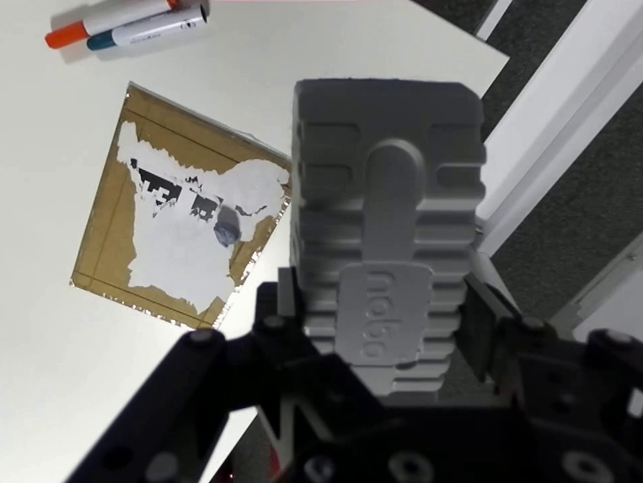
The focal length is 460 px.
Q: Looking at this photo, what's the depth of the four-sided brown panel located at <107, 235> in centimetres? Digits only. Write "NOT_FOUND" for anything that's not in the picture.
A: 56
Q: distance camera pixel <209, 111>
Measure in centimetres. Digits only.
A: 48
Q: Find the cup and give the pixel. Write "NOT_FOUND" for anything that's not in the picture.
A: NOT_FOUND
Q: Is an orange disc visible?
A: no
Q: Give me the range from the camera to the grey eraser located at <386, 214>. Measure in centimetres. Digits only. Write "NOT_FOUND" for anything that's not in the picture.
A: 14
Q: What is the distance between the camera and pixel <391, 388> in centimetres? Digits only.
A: 17
